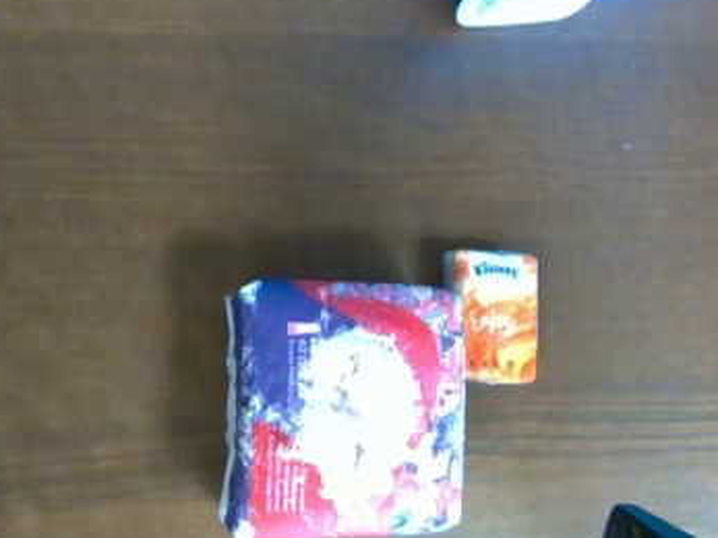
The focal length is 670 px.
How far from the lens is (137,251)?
0.38 m

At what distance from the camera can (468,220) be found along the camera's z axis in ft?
1.44

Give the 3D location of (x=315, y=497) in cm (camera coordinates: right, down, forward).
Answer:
(-2.2, 11.6, 33.3)

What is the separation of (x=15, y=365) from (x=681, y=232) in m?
0.43

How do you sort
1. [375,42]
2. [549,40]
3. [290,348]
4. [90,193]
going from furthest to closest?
[549,40] > [375,42] > [90,193] > [290,348]

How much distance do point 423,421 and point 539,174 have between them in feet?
0.63

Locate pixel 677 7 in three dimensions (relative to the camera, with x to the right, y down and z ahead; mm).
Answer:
(216, -179, 501)

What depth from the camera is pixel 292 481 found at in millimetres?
331

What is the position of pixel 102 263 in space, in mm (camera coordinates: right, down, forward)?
(-149, -3, 376)

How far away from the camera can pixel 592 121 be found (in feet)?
1.55

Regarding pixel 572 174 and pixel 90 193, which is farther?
pixel 572 174

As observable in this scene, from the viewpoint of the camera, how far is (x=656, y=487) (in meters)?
0.45

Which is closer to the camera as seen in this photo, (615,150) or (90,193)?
(90,193)

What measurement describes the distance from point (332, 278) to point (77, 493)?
194 mm

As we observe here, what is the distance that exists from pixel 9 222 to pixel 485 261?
0.909ft

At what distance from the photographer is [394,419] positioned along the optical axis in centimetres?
34.6

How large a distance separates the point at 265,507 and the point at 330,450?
0.143 ft

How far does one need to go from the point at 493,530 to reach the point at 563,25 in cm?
33.1

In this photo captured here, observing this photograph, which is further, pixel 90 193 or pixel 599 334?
pixel 599 334

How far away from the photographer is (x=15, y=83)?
1.236 ft

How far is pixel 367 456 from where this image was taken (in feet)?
1.12

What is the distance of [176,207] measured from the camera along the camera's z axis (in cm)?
39.2

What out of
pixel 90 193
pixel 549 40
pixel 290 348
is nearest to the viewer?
pixel 290 348
